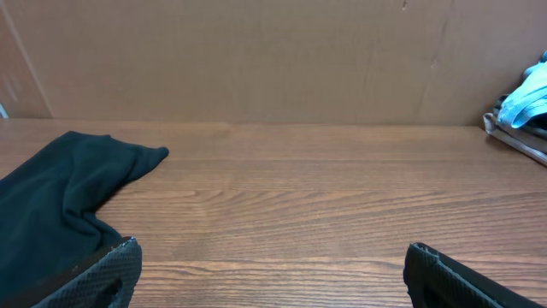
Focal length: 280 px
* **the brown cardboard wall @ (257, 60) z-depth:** 0.551 meters
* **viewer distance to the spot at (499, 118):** 0.548 meters
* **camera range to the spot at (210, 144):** 0.527 meters
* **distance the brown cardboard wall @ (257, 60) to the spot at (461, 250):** 0.454 meters
